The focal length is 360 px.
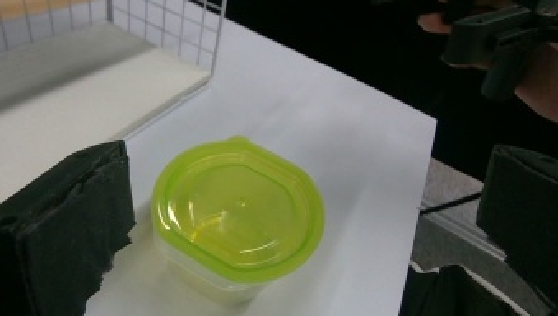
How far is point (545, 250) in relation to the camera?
0.073m

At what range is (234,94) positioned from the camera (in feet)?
1.364

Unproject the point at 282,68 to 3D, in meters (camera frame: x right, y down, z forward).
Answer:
(0.004, -0.126, 0.496)

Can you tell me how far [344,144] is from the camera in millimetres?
402

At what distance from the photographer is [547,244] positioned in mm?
73

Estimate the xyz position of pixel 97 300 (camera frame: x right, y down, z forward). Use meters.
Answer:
(-0.108, 0.085, 0.213)

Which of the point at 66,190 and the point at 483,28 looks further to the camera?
the point at 483,28

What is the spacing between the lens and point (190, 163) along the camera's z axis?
0.229m

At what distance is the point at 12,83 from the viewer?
0.304 meters

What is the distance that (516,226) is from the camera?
0.079 meters

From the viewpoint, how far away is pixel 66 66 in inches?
13.43

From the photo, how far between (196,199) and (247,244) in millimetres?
41

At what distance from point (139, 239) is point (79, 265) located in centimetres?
19.3

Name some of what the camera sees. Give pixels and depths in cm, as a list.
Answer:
- container (239, 213): 21.9 cm

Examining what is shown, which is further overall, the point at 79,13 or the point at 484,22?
the point at 79,13

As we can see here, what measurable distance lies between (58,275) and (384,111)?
0.463 meters

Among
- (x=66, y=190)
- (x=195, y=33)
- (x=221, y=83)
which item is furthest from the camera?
(x=195, y=33)

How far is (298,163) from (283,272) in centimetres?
17.4
